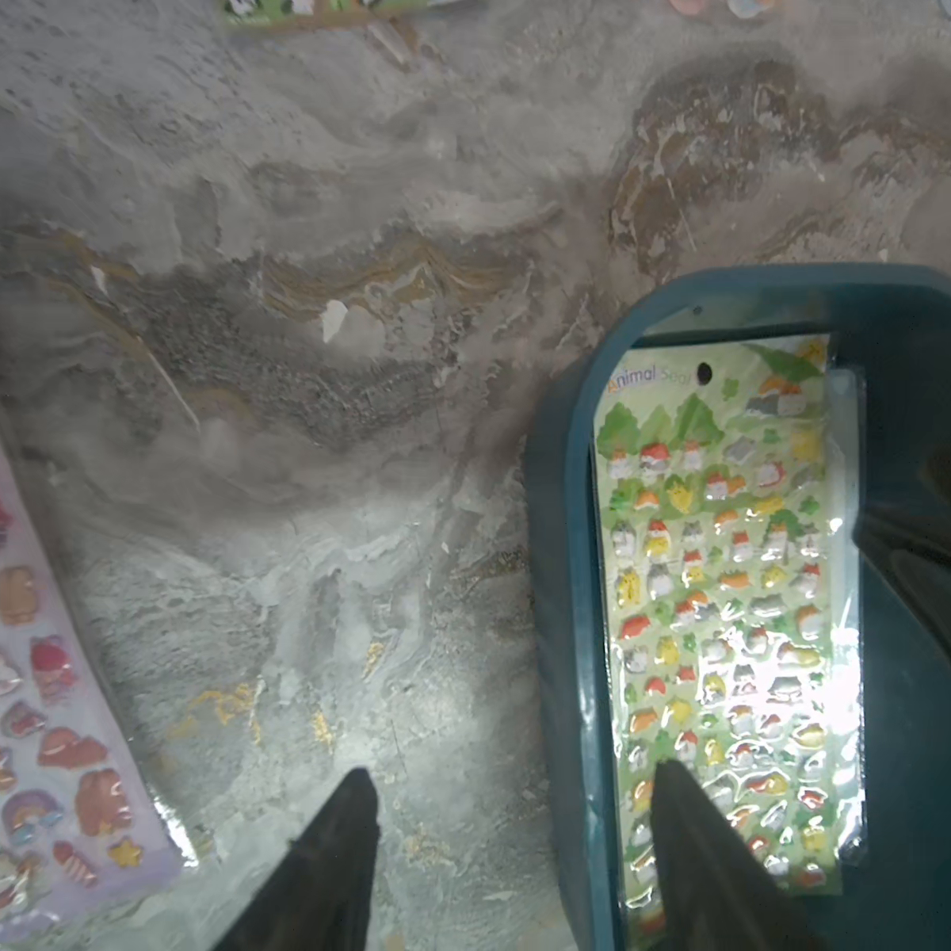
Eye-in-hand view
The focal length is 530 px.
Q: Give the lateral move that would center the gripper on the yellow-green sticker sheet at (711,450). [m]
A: right by 0.071 metres
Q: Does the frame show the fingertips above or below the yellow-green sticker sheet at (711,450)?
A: below
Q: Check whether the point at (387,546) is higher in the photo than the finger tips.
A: yes
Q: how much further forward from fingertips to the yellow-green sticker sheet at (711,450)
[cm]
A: approximately 11.4 centimetres
